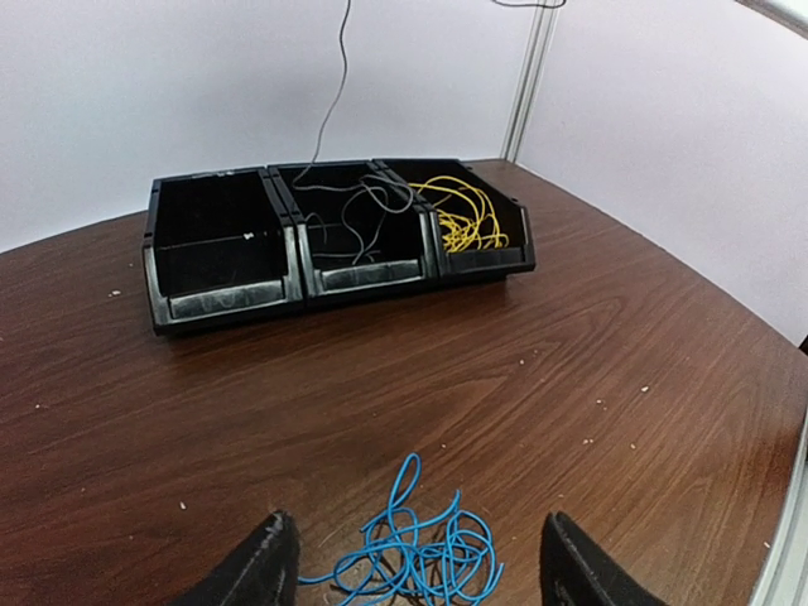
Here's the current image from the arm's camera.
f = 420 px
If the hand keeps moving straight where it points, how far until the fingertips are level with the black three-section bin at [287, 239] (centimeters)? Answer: About 25.1 cm.
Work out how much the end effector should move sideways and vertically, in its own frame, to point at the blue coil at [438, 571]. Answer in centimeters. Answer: 1.2 cm to the right, 12.9 cm down.
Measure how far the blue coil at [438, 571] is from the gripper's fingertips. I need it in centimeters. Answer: About 14.6 cm.
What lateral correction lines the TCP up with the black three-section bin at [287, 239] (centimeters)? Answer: 10.3 cm to the left.
